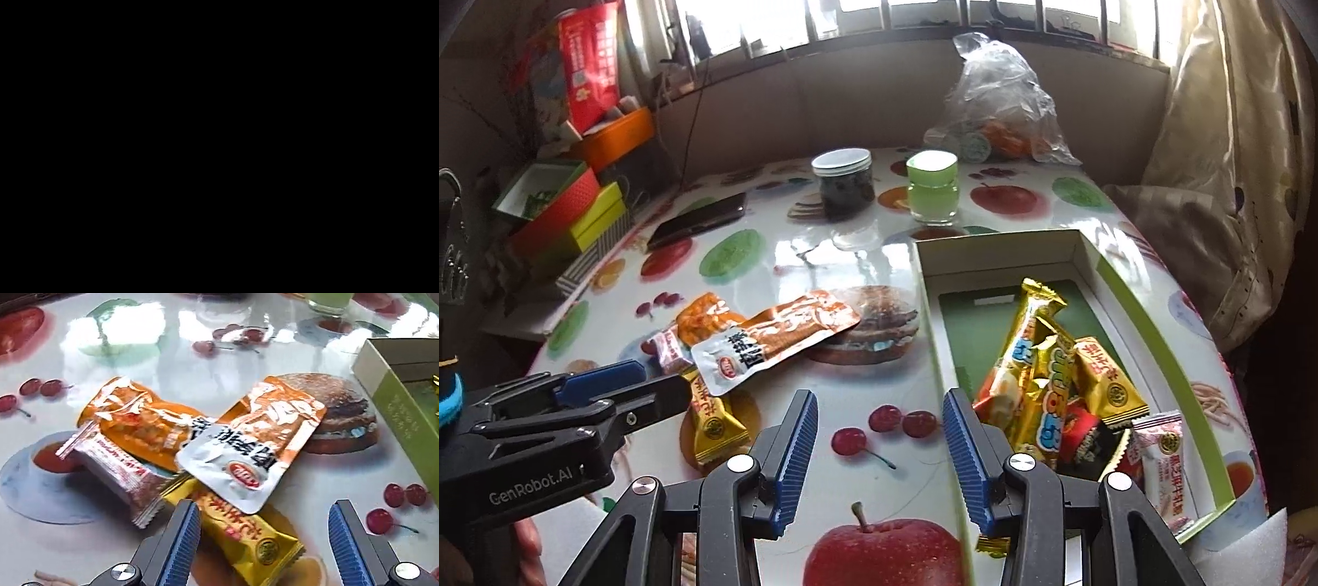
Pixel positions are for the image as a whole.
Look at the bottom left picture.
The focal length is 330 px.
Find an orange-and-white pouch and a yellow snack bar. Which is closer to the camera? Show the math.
Orange-and-white pouch: pixel (251, 440), depth ≈ 20.1 cm
Yellow snack bar: pixel (251, 542), depth ≈ 16.1 cm
Depths: 16.1 < 20.1
Closer: yellow snack bar
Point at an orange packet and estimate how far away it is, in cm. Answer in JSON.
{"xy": [136, 422], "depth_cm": 20.4}
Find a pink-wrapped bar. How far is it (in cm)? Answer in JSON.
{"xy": [115, 467], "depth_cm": 16.9}
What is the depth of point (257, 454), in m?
0.195
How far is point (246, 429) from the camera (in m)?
0.206
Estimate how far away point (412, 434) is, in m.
0.234
